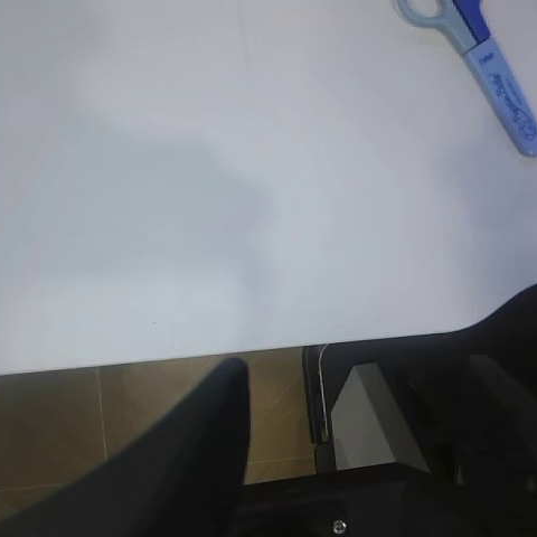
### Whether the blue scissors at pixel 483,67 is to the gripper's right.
yes

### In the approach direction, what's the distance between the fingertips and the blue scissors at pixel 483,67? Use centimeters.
21.4 centimeters

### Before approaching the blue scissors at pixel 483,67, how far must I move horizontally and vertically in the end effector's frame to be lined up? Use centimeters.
right by 7.1 centimeters, up by 5.8 centimeters

